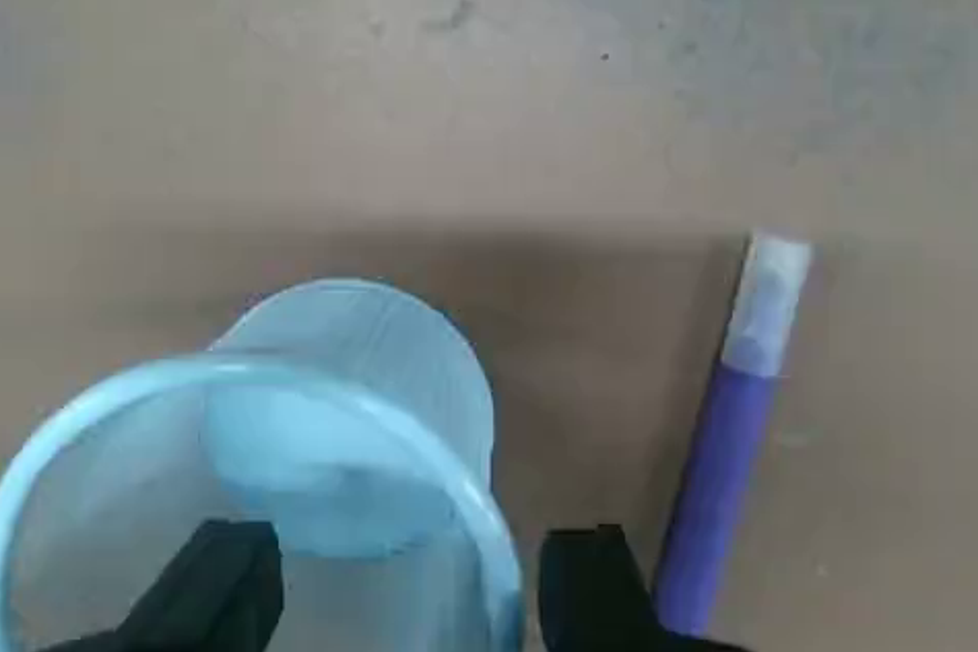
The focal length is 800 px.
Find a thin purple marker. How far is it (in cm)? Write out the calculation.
Location: (723, 440)
Edges: (697, 425), (761, 443)
Span in the image = sqrt((761 - 697)^2 + (443 - 425)^2) = 66 px
Physical span ≈ 1.8 cm
Distance from the camera = focal length * physical span / span in the image = 800 * 1.8 / 66 = 21.8 cm
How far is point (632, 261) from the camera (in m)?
0.214
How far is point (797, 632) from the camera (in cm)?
23.3
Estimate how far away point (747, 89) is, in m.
0.206
